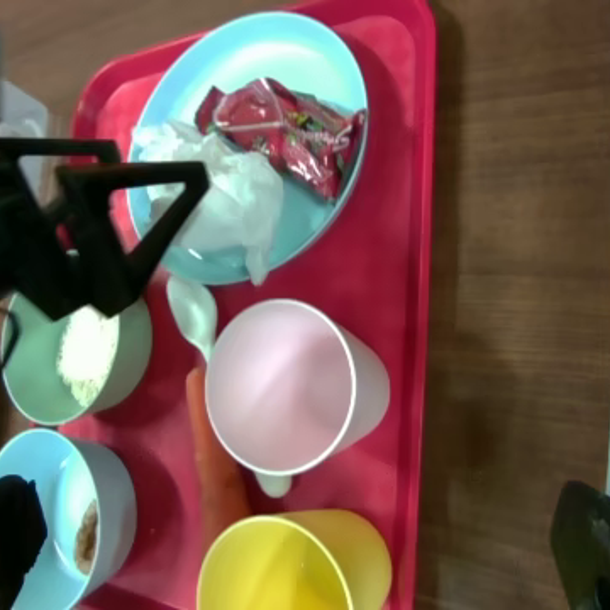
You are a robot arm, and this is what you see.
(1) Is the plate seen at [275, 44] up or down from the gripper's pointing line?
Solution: Up.
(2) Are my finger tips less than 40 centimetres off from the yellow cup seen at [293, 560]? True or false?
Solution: true
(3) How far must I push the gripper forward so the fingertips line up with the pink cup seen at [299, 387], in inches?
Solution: Roughly 7.5 inches.
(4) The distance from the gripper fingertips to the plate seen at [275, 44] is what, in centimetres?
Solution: 35.0 centimetres.
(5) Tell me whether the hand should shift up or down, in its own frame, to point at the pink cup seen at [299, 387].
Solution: Down.
